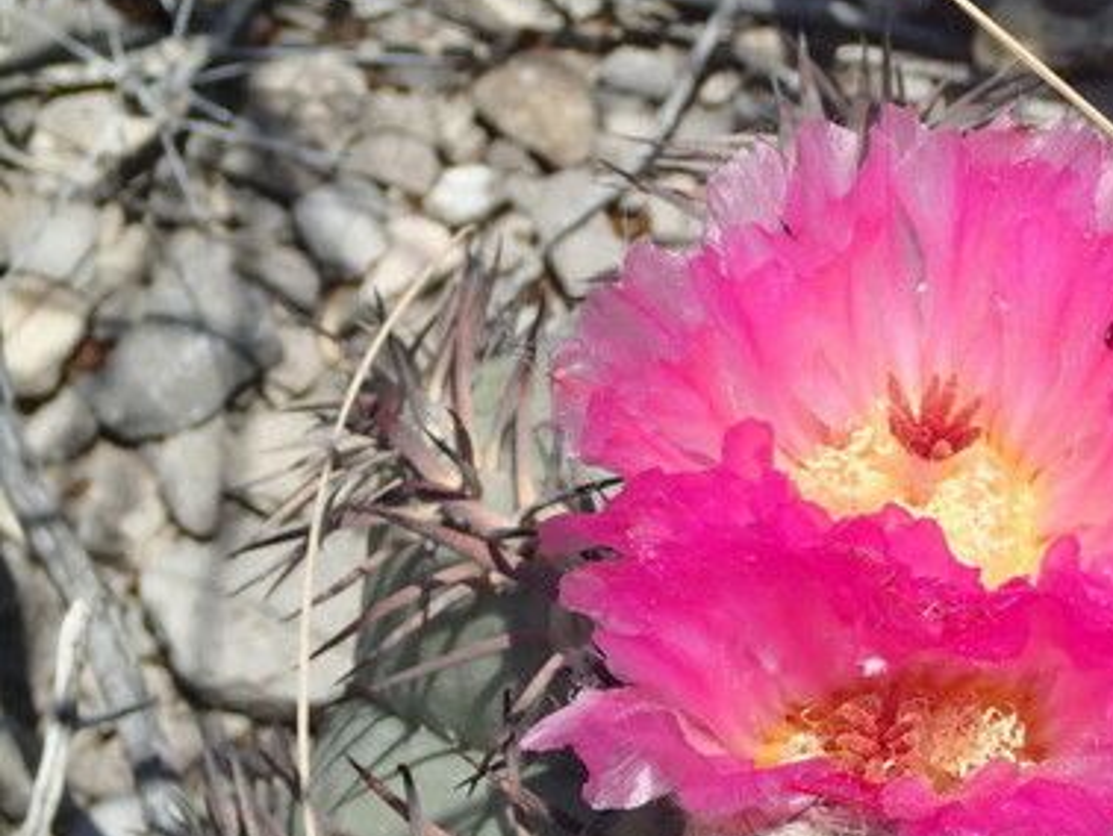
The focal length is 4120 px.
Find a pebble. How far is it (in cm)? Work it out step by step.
Position in the image: (248, 622)
Edges: (142, 604), (348, 643)
Size in pixels = √((348 − 142)² + (643 − 604)²) = 210 px
True size ≈ 3.4 cm
Distance = focal length × true size / size in pixels = 4120 × 3.4 / 210 = 66.7 cm
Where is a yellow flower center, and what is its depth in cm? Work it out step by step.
Position in the image: (908, 728)
Edges: (764, 740), (1032, 722)
Size in pixels = √((1032 − 764)² + (740 − 722)²) = 269 px
True size ≈ 2.9 cm
Distance = focal length × true size / size in pixels = 4120 × 2.9 / 269 = 44.4 cm
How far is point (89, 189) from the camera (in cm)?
70.1
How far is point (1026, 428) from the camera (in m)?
0.46
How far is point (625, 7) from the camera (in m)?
0.72
